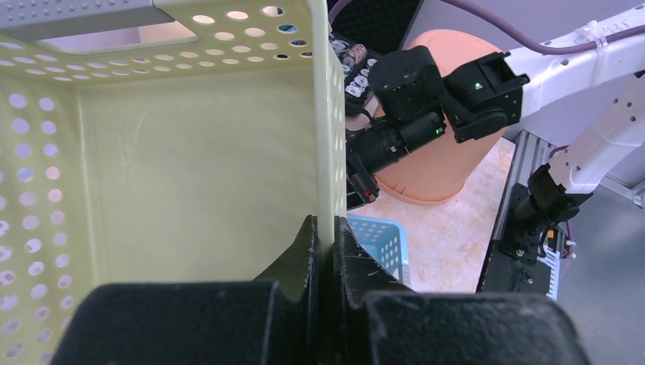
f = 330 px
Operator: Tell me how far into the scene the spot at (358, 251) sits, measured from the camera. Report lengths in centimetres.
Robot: 10.0 centimetres
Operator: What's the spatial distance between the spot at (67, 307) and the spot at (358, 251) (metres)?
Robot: 0.221 metres
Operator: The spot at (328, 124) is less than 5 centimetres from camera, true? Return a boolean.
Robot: false
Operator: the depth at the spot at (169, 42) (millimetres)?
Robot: 165 millimetres
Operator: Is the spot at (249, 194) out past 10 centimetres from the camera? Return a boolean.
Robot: true
